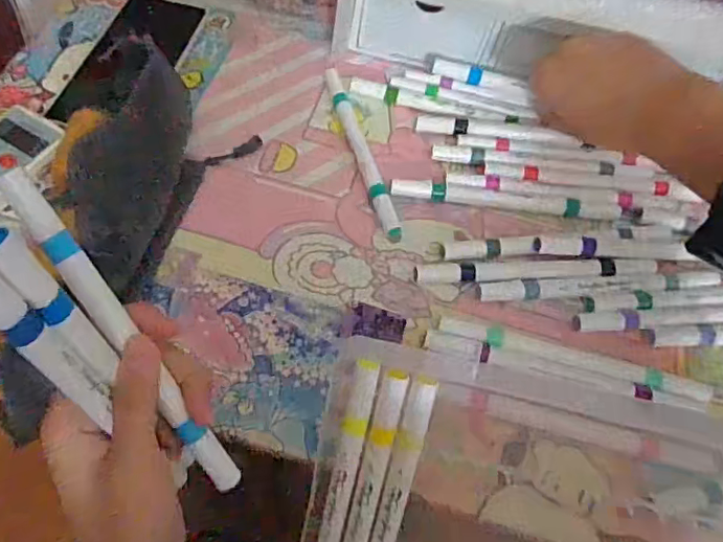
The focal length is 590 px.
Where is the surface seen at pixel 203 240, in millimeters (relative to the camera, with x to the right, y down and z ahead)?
(-110, -21, 394)

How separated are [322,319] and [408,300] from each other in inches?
2.29

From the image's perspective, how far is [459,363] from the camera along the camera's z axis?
360 mm

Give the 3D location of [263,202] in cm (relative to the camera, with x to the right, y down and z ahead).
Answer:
(-7.2, -5.0, 41.9)

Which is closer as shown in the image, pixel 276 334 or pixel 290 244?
pixel 276 334

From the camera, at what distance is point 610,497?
345 millimetres

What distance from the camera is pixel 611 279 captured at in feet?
1.34

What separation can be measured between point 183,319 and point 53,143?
0.17 meters

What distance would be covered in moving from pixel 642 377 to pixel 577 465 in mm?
71

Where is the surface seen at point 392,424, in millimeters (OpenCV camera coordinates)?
(15, 78, 301)

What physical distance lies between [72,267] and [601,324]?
31.9 centimetres

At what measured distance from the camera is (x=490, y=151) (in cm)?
45.8

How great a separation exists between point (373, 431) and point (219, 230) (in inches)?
7.12

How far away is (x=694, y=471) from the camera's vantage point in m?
0.35

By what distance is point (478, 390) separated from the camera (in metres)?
0.35

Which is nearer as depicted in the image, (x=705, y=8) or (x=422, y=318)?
(x=422, y=318)

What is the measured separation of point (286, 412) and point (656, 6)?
0.41 metres

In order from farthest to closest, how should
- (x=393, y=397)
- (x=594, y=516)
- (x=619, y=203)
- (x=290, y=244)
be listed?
(x=619, y=203), (x=290, y=244), (x=594, y=516), (x=393, y=397)

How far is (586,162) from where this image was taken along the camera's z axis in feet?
1.52

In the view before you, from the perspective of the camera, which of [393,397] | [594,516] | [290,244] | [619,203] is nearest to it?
[393,397]

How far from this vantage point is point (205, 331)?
35.9 centimetres

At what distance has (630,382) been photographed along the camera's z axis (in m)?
0.37
